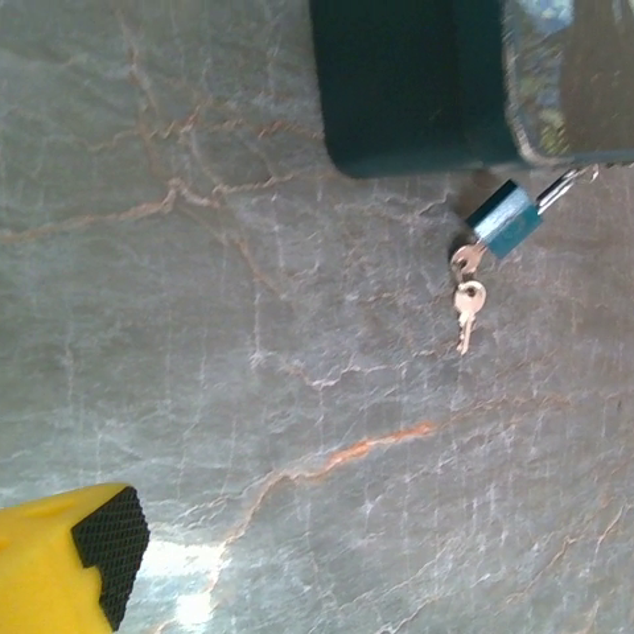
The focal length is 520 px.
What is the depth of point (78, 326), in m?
0.127
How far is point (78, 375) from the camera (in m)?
0.128
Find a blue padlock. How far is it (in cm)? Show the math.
Position in the image: (503, 219)
Edges: (504, 183), (540, 221)
Size in the image = sqrt((540 - 504)^2 + (221 - 183)^2) = 52 px
Real size ≈ 2.2 cm
Depth = focal length * real size / size in the image = 520 * 2.2 / 52 = 22.0 cm
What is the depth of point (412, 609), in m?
0.224
